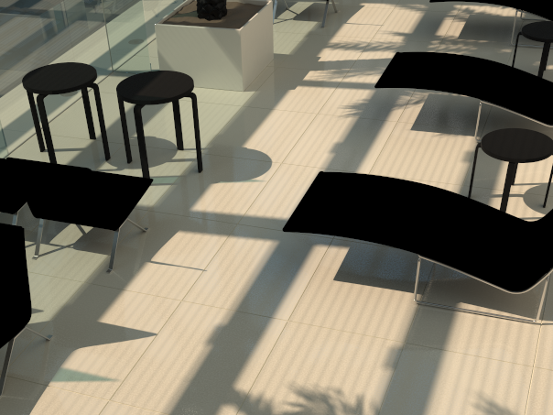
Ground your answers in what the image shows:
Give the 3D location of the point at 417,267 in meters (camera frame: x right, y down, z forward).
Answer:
(1.05, 0.46, 6.12)

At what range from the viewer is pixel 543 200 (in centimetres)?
695

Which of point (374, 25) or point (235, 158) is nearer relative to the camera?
point (235, 158)

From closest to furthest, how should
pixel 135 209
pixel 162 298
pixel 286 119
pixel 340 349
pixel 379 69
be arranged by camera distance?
pixel 340 349, pixel 162 298, pixel 135 209, pixel 286 119, pixel 379 69

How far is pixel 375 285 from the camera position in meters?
5.94

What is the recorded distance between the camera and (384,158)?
7.70 meters

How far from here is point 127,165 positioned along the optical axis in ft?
25.5

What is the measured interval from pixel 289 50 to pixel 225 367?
5.85 m

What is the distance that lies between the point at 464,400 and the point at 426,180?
9.29ft

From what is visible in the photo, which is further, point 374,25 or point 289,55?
point 374,25

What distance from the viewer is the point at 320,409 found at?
4.79 metres

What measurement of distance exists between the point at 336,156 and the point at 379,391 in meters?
3.27

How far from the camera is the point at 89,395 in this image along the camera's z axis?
494cm

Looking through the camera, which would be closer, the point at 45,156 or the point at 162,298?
the point at 162,298

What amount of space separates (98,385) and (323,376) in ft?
4.80

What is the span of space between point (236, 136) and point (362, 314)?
10.3 feet

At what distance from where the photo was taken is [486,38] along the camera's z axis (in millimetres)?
10327

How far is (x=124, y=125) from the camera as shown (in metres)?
7.62

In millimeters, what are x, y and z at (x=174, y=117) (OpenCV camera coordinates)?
(-969, -822, 7859)

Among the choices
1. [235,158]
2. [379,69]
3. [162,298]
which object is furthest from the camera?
[379,69]

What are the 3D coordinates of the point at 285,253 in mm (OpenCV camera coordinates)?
(68, 357, 6349)

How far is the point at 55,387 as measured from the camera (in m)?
5.02

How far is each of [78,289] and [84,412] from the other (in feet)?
4.59
